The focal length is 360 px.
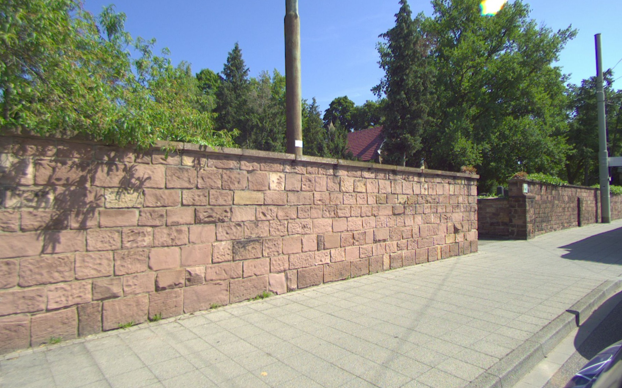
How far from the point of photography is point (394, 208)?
7.00 m

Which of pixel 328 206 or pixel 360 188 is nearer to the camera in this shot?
pixel 328 206

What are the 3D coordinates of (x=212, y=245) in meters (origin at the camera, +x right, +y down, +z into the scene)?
(-1.22, 0.61, 4.38)

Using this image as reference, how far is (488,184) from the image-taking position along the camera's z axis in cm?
3567

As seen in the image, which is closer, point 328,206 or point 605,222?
point 328,206

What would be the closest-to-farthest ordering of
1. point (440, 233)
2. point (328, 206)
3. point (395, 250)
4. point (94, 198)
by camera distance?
1. point (94, 198)
2. point (328, 206)
3. point (395, 250)
4. point (440, 233)

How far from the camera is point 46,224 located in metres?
3.26

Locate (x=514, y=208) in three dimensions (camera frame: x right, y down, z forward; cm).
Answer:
(721, 50, 1306)

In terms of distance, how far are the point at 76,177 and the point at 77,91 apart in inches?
33.6

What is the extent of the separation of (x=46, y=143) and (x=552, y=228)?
17.0 m

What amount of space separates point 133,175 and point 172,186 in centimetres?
44

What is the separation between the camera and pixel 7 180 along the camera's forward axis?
121 inches

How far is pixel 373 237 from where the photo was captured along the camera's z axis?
654 cm

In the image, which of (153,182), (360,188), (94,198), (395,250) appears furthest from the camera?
(395,250)

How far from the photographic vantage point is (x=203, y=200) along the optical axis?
434 centimetres

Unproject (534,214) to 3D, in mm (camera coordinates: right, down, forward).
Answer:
(7956, 712, 13154)

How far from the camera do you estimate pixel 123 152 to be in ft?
12.2

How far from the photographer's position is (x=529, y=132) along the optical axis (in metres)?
28.0

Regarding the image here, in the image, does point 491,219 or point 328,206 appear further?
point 491,219

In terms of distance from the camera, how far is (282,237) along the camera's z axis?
513cm

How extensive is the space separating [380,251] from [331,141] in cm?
2395

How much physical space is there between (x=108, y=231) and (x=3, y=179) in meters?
0.96

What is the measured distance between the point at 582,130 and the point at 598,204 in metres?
15.7
